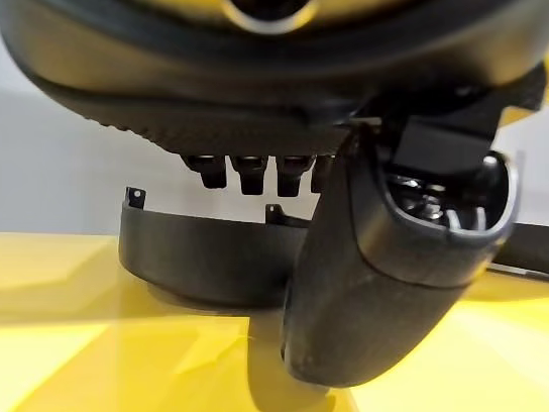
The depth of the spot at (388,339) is 2.8 inches.
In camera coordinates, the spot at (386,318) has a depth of 2.7 inches.
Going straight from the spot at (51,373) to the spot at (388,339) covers 4.9 inches.
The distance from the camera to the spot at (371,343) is 2.9 inches.
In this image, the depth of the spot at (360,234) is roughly 2.5 inches.
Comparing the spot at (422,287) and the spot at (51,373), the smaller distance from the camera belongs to the spot at (422,287).
